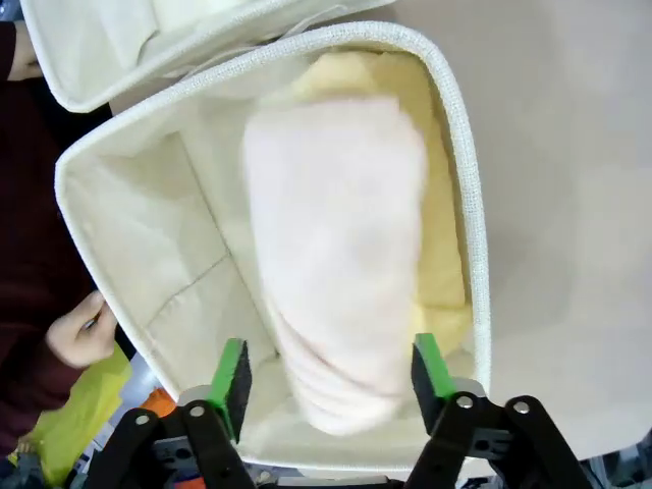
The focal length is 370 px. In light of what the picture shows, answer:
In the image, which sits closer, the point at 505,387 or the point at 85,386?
the point at 505,387

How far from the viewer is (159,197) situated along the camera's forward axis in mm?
261

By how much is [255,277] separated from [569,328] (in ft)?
1.024

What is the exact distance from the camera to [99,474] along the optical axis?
0.067m

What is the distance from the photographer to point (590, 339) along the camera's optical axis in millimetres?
304

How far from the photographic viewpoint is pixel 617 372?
1.037 ft

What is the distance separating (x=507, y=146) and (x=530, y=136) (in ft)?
0.064

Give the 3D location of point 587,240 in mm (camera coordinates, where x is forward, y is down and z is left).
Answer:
(258, -8, -222)

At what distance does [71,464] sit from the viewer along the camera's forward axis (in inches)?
41.42

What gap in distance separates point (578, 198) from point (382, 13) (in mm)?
204

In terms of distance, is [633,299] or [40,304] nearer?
[633,299]

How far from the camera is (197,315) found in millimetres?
287

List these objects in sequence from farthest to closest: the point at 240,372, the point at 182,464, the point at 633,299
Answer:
1. the point at 633,299
2. the point at 240,372
3. the point at 182,464

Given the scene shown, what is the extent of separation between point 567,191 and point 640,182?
74 mm

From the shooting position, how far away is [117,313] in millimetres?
219

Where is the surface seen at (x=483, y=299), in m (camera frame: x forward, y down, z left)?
(0.150, 0.021, -0.069)

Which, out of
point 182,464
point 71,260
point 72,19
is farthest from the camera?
point 71,260

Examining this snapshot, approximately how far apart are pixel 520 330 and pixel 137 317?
329 millimetres

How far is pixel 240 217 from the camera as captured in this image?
0.312 m

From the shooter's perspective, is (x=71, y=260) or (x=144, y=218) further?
(x=71, y=260)

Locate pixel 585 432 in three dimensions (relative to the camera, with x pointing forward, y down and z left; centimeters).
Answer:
(37.5, 25.1, -35.8)

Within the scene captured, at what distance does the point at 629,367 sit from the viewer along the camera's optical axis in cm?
31.0

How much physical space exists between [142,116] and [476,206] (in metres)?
0.146
